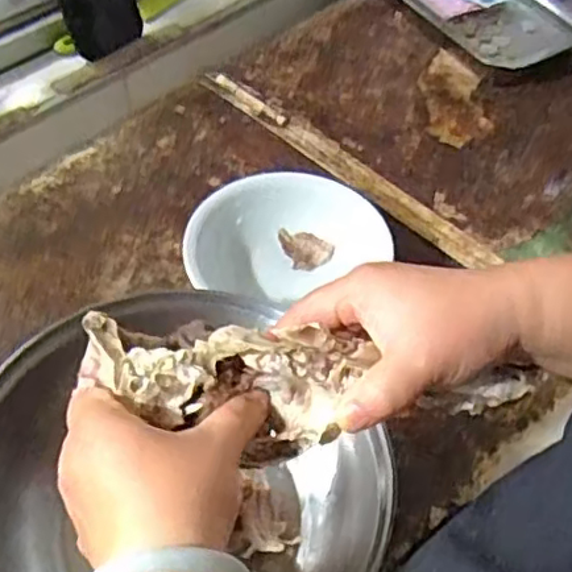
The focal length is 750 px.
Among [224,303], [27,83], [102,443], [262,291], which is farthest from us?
[27,83]

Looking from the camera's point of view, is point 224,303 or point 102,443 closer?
point 102,443

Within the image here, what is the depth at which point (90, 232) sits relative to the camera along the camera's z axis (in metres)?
0.690

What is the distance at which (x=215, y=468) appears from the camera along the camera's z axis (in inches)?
13.51

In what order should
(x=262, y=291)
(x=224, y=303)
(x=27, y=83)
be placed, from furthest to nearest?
(x=27, y=83) > (x=262, y=291) > (x=224, y=303)

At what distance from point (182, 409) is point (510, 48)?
2.217 ft

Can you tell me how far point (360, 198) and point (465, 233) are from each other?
0.117 meters

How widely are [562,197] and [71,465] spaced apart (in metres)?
0.562

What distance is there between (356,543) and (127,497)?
0.656 feet

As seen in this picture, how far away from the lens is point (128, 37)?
0.811 metres

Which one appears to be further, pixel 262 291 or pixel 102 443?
pixel 262 291

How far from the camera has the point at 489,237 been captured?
2.316ft

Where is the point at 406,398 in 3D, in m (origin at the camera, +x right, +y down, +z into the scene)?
(0.058, 0.055, 0.361)

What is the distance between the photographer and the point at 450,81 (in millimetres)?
852

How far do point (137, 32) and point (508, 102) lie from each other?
1.337 ft

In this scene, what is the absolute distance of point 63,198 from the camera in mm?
707

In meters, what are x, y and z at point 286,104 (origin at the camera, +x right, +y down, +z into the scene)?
(0.000, -0.190, 0.802)

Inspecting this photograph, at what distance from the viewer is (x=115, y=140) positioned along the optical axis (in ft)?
2.499

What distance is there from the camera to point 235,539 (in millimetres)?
504

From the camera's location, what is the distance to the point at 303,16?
0.930 metres

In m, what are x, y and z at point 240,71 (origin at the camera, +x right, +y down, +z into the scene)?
(-0.051, -0.235, 0.839)

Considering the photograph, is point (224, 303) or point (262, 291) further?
point (262, 291)
